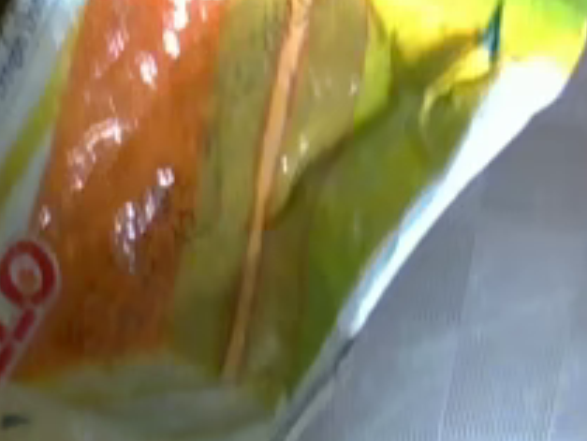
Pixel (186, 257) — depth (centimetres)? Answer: 8.2 cm.
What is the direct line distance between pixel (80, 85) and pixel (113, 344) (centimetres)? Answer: 2.3 cm.
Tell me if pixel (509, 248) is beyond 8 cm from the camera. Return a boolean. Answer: True
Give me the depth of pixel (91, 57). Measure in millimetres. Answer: 80 mm.
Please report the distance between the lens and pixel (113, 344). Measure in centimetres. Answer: 8.1 cm.
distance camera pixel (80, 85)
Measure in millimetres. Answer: 80 mm.
